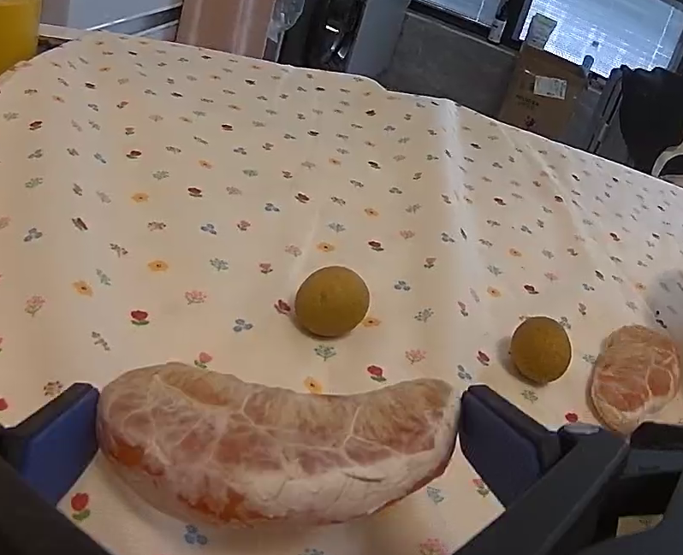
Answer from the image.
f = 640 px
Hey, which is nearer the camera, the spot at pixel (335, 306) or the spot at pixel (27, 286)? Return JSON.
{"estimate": "spot at pixel (27, 286)"}

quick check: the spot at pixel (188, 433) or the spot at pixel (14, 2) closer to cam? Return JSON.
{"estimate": "spot at pixel (188, 433)"}

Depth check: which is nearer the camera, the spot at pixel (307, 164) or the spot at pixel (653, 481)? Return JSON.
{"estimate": "spot at pixel (653, 481)"}

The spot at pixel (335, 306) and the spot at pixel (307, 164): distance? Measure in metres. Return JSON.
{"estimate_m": 0.139}

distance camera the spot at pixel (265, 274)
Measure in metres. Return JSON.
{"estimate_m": 0.258}

